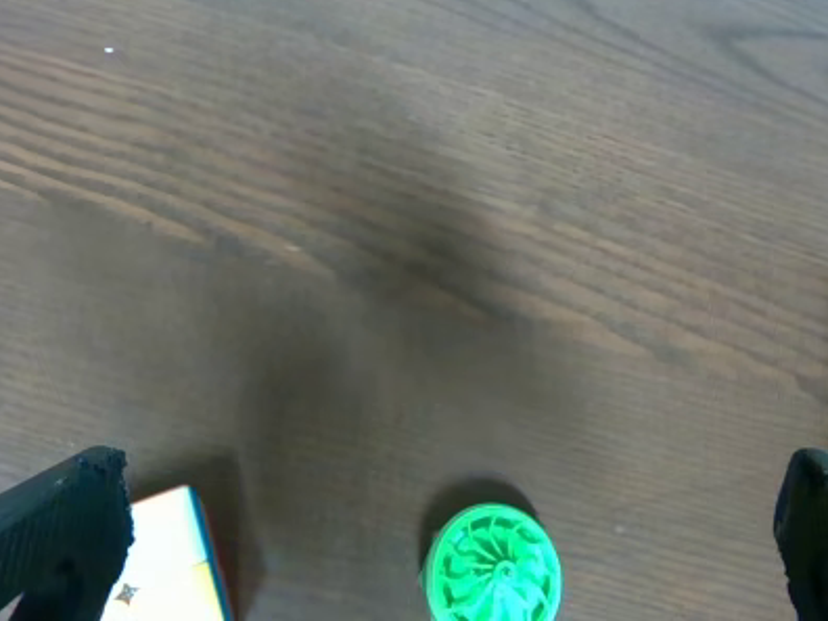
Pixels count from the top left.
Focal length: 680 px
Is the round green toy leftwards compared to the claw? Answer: No.
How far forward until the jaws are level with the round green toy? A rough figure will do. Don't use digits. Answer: Four inches.
